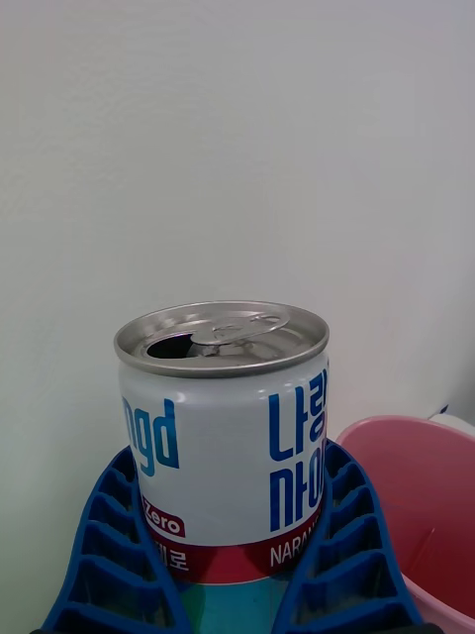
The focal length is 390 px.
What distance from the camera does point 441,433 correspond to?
0.334 meters

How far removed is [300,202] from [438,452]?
24.5 cm

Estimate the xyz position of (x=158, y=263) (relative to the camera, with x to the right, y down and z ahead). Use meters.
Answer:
(-0.046, -0.033, 0.231)

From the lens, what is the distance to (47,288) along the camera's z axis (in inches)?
7.81

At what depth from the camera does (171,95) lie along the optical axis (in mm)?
198

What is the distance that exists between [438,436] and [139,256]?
0.292m

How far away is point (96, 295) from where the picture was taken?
0.707ft

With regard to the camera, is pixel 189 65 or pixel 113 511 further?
pixel 189 65

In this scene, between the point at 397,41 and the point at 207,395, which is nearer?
the point at 207,395

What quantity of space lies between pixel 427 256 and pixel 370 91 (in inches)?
8.30

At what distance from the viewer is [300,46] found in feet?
0.755

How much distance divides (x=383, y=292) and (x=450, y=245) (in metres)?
0.125

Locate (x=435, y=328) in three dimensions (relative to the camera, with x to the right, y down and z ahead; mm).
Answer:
(272, 13, 526)

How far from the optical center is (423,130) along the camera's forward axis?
1.092ft

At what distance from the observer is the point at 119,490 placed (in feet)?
0.351

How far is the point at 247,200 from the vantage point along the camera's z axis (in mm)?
252

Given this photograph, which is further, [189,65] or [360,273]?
[360,273]

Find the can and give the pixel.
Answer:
(223,437)
